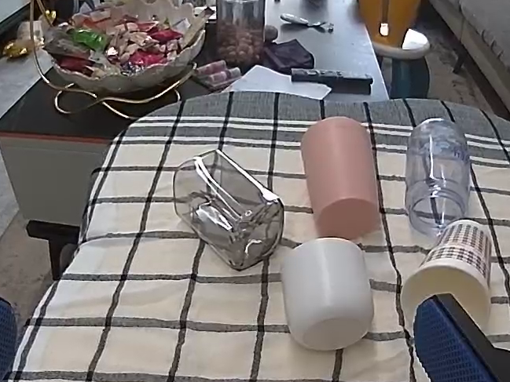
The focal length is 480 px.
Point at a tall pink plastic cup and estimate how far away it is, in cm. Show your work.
Location: (340, 175)
Endpoints: (307, 185), (376, 174)
Size in the image = √((376 - 307)² + (185 - 174)²) = 70 px
True size ≈ 6.7 cm
Depth = focal length · true size / size in the image = 480 · 6.7 / 70 = 45.9 cm
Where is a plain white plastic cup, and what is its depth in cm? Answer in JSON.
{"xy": [327, 292], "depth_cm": 32.6}
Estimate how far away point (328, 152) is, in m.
0.456
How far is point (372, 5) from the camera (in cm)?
141.1
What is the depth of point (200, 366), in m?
0.339
